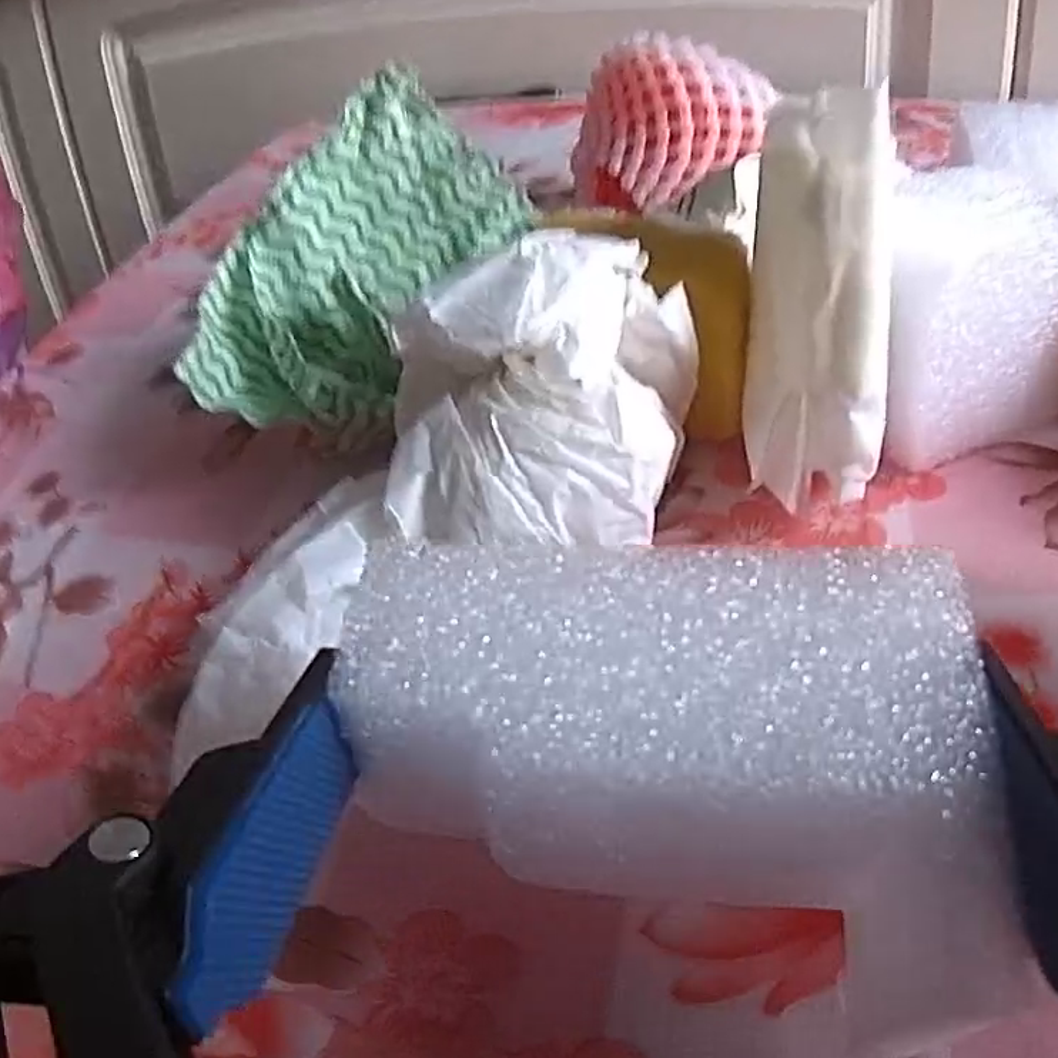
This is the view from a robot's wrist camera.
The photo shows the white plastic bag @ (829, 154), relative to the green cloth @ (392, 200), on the right.
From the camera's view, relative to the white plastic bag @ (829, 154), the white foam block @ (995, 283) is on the right.
